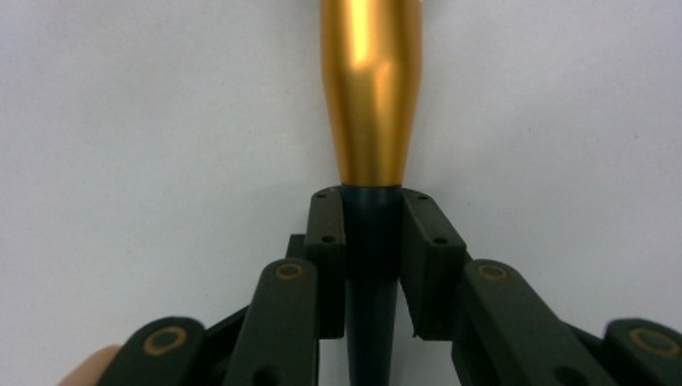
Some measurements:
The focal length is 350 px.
distance from camera to the gold ferrule at (370, 97)? 7.8 centimetres
Say the depth of the handle at (370, 242). 8.6 centimetres
How far away from the viewer does the spot at (637, 208) sit? 14.2 centimetres
Need depth of the spot at (71, 36) from the camera. 12.9 centimetres
What is the distance between the handle at (370, 242) and the spot at (94, 39), measured point to point? 12.9 centimetres
Say the depth of the spot at (16, 148). 13.6 centimetres
Is it the spot at (94, 39) or the spot at (100, 340) that's closer to the camera? the spot at (94, 39)
More than 6 centimetres between the camera and the spot at (15, 200)? True or false? true
